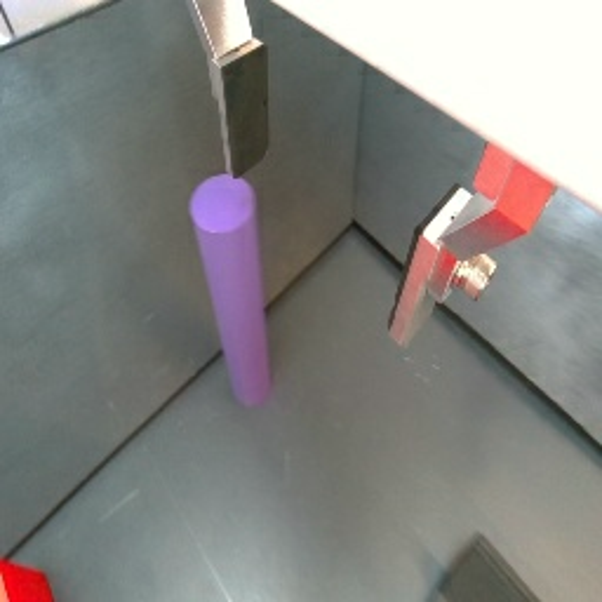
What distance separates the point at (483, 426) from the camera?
roughly 0.292 meters

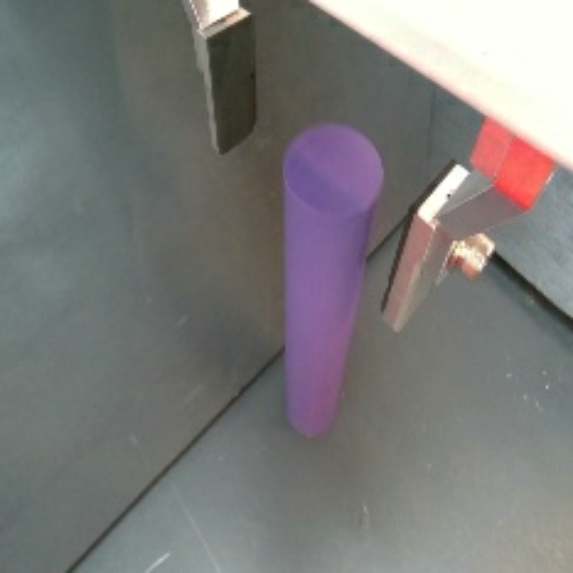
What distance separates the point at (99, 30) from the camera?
roughly 0.191 meters

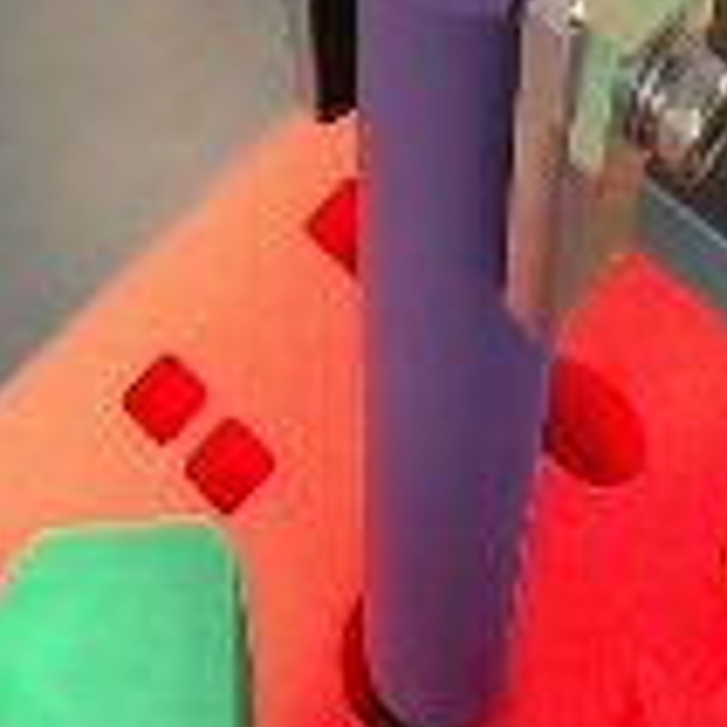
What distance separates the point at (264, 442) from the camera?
roughly 0.284 meters

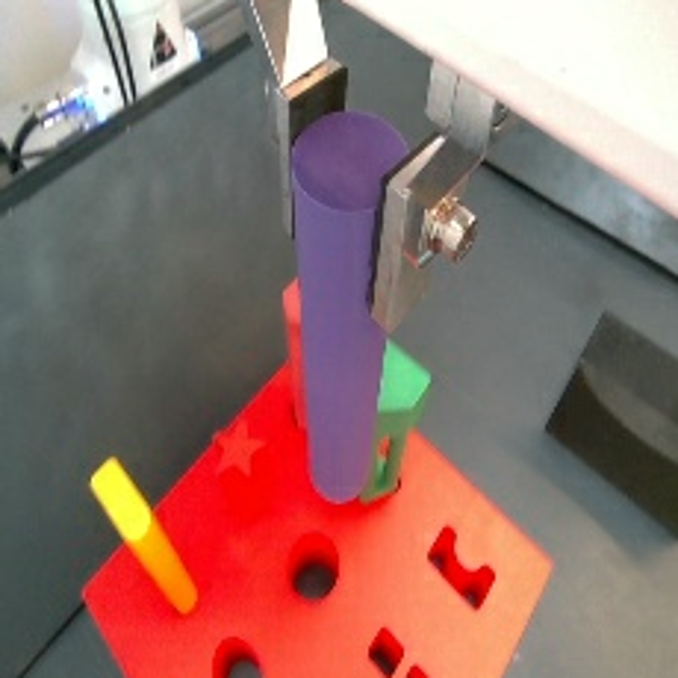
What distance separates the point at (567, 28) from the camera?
roughly 0.067 meters

